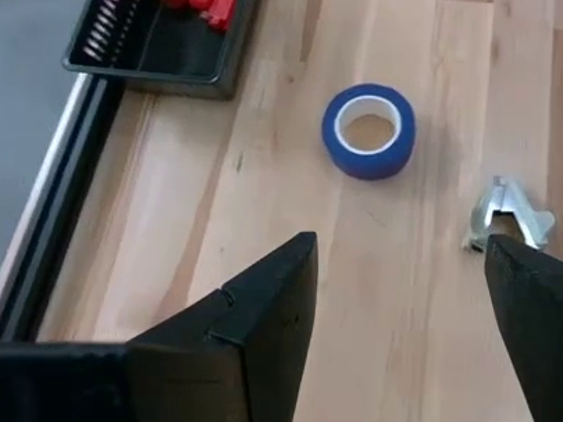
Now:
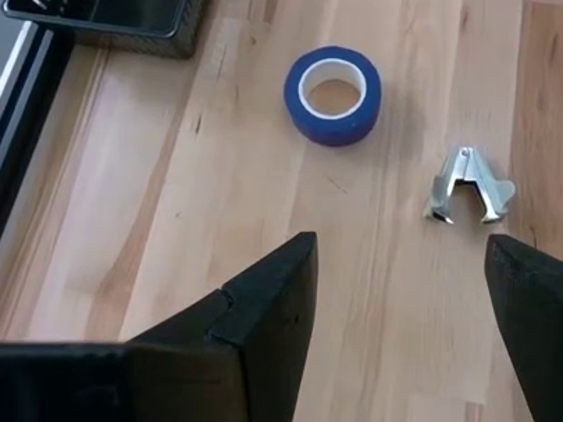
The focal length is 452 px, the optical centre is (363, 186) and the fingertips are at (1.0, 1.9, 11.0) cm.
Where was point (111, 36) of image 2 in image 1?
[158, 83]
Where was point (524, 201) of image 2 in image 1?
out of view
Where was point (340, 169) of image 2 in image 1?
[378, 202]
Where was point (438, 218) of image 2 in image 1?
[477, 250]
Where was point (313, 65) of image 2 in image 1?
[349, 102]
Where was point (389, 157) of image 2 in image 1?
[426, 190]
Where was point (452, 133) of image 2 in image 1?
[487, 165]
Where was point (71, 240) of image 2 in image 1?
[124, 272]
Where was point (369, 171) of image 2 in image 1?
[406, 204]
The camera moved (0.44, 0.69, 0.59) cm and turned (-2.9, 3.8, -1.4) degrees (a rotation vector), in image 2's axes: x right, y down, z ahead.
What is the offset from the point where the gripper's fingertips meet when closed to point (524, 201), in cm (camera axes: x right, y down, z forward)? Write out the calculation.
Same point in image 1: out of view, so can't triangulate
Estimated depth ~ 29.2 cm
Right of the camera = (x - centre x) * depth / focal length = (524 - 363) * 29.2 / 452 = 10.4 cm
Down from the camera = (y - centre y) * depth / focal length = (201 - 186) * 29.2 / 452 = 1.0 cm
From the fingertips = (right, down, depth) - fingertips = (10.4, 1.0, 29.2) - (1.0, 1.9, 11.0) = (9.4, -0.9, 18.2) cm
Between the fingers? no
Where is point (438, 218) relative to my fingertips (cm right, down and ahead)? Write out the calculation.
Same point in image 1: (477, 250)
Lens distortion: small
With the camera's turn undone = (477, 250) rotated by (2.9, -3.8, 1.4) degrees = (444, 228)
Parallax in y = 228 - 218 = 10 px
Pixels from centre = 228 - 186 = 42 px
Depth = (focal length * move down - pixels from centre * move ahead) / parallax = (452 * 0.69 - 42 * 0.59) / 10 = (311.88 - 24.78) / 10 = 287.1 / 10 = 28.7 cm
Right of the camera = (x - centre x) * depth / focal length = (438 - 363) * 28.7 / 452 = 4.8 cm
Down from the camera = (y - centre y) * depth / focal length = (218 - 186) * 28.7 / 452 = 2.0 cm
From the fingertips = (right, down, depth) - fingertips = (4.8, 2.0, 28.7) - (1.0, 1.9, 11.0) = (3.8, 0.1, 17.7) cm
Between the fingers? no
